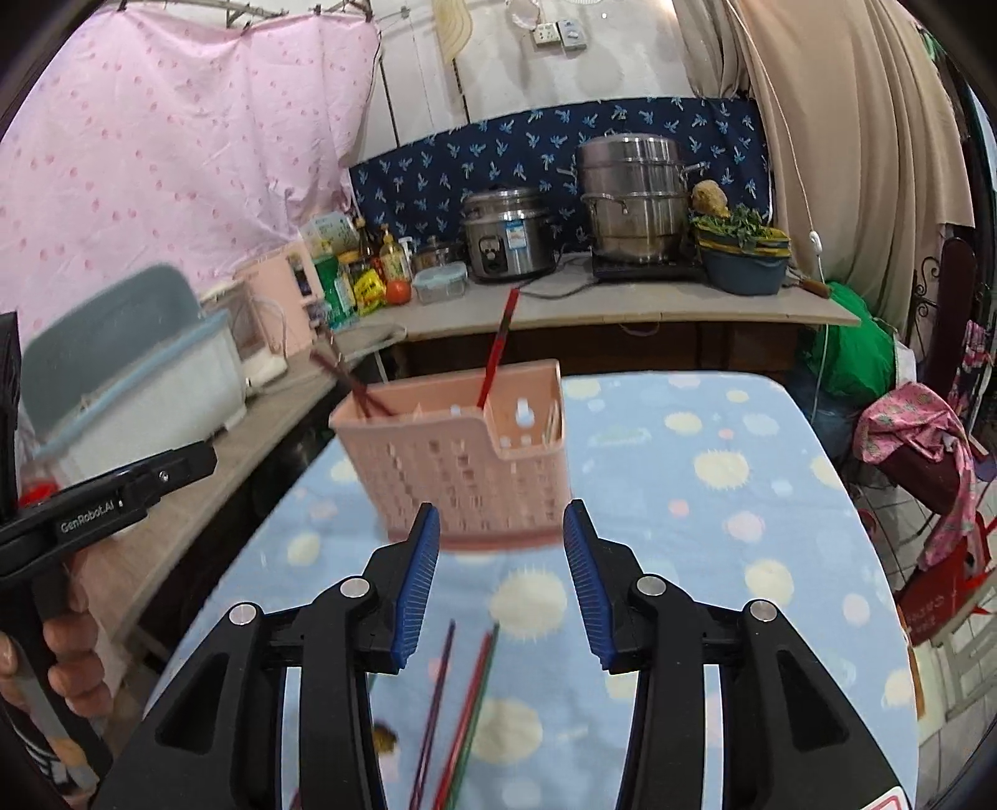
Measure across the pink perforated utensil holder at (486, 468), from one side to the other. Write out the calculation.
Actual size ≈ 15.7 cm
Opposite edges: (442, 374), (462, 549)
Apparent size = √((462 - 442)² + (549 - 374)²) = 176 px
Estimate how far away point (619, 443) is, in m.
0.42
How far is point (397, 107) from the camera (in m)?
1.05
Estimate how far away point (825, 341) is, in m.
0.69
